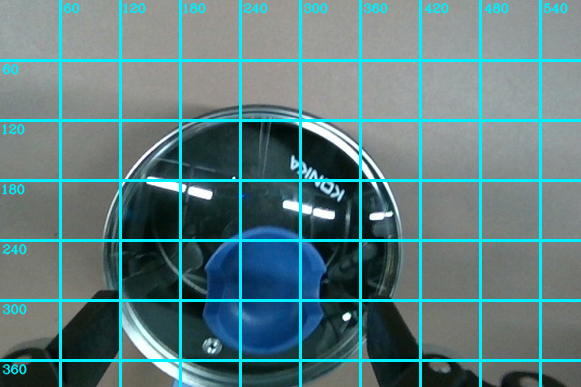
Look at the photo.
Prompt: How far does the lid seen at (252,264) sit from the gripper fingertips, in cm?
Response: 2.5cm

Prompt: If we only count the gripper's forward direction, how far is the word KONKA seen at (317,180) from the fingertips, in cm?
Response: 7.2cm

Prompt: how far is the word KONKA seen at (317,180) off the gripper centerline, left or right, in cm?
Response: 3.6cm to the right

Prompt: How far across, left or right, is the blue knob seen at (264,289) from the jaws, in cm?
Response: 0.7cm to the right

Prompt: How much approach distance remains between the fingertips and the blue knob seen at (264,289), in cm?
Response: 2.0cm

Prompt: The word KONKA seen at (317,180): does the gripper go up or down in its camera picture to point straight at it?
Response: up

